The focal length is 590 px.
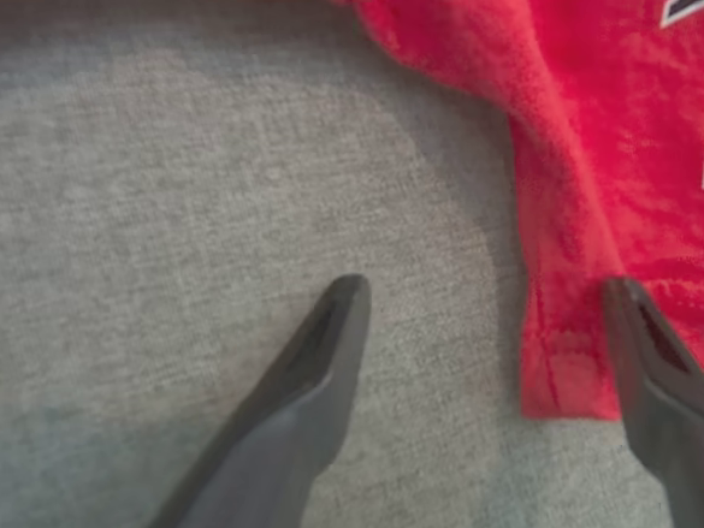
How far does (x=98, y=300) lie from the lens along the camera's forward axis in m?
0.09

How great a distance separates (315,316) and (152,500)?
35 millimetres

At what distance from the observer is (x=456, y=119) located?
0.364 feet

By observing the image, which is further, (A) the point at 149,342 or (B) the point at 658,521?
(B) the point at 658,521

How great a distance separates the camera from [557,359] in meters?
0.11

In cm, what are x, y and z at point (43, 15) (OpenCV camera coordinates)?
(-4.4, -3.7, 9.4)

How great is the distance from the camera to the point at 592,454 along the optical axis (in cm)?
11.1

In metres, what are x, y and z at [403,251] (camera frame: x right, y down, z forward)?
(0.009, -0.002, 0.104)

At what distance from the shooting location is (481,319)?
10.7 cm

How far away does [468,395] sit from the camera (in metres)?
0.10

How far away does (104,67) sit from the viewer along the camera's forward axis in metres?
0.10

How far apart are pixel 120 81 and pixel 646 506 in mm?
126

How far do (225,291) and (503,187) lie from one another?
0.180 ft

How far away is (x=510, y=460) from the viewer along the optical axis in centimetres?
10.6

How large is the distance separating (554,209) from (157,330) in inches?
2.74

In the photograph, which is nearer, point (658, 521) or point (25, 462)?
point (25, 462)

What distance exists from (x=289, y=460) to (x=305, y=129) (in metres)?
0.06

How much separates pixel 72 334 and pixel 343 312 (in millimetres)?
37

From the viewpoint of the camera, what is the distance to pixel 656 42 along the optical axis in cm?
10.3

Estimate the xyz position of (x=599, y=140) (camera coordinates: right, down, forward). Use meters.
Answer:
(0.049, -0.025, 0.110)
